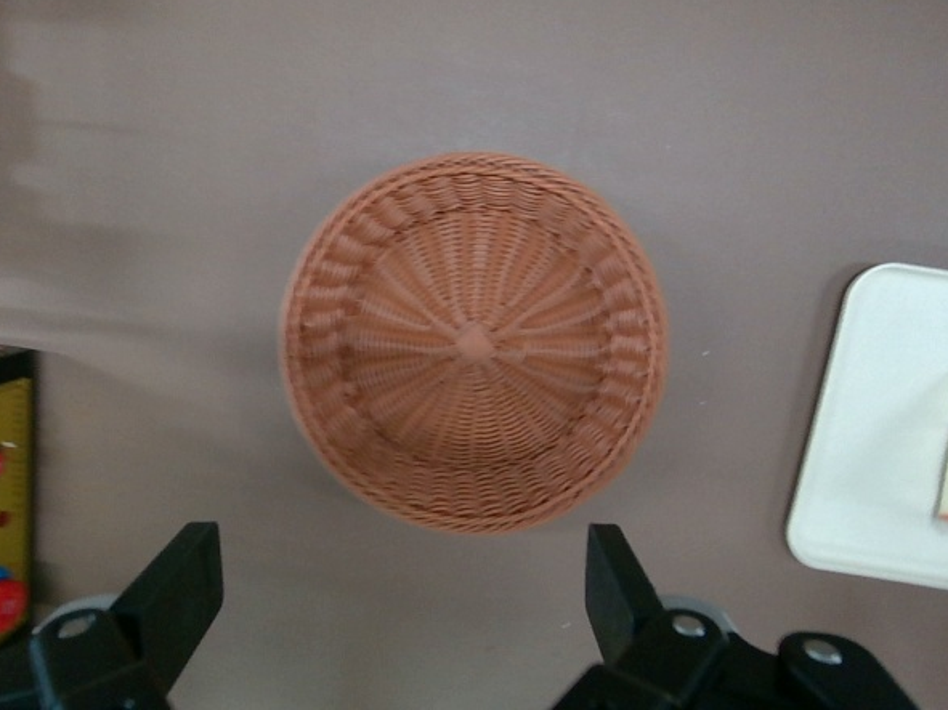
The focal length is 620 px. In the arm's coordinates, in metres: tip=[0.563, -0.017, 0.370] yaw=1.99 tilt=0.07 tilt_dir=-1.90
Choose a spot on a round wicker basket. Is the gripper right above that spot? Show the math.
Round wicker basket: at (474, 350)
Spot straight below the gripper: (460, 346)
Offset right in the image ≈ 0.012 m
Offset up in the image ≈ -0.003 m
Image right, in the arm's axes = (cos(yaw), sin(yaw)) = (cos(1.99), sin(1.99)) = (-0.407, 0.913)
Image up, in the arm's axes = (-sin(yaw), cos(yaw)) = (-0.913, -0.407)
Move = offset right · image right + offset up · image up = 0.012 · (-0.407, 0.913) + (-0.003) · (-0.913, -0.407) = (-0.002, 0.012) m
Goal = tip + move = (0.563, -0.017) + (-0.002, 0.012) = (0.561, -0.005) m
Length of the move = √((-0.002)² + 0.012²) = 0.012 m
Lined up (within 0.02 m)? 0.012 < 0.02, so yes
